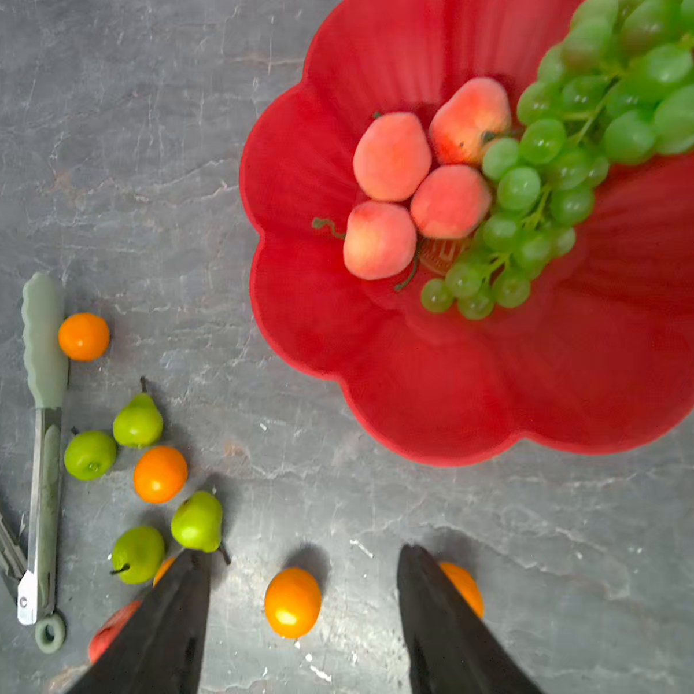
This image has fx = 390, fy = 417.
[INFO] gripper-frame vertical shift to the peach at (391, 162): 0.077 metres up
[INFO] jaw alignment to the scattered fruit at (291, 601): 0.007 metres to the left and 0.128 metres down
[INFO] the red fruit bowl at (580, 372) from gripper fingertips: 0.176 metres
